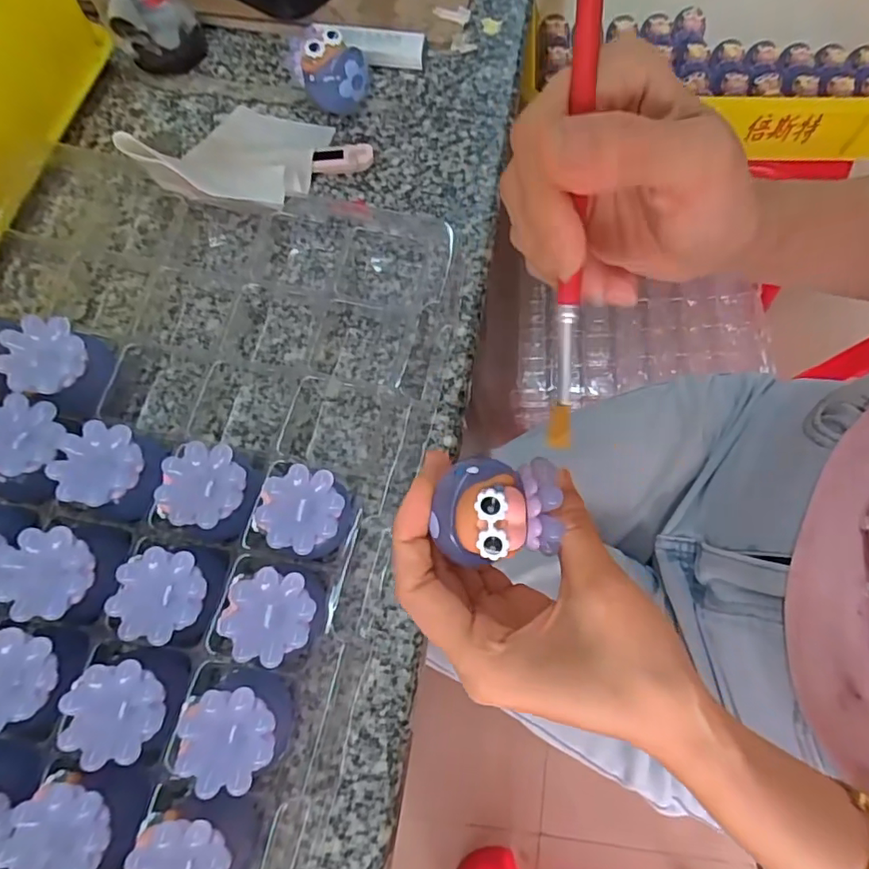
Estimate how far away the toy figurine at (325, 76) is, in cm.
36.7
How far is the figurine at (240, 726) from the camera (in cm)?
23.8
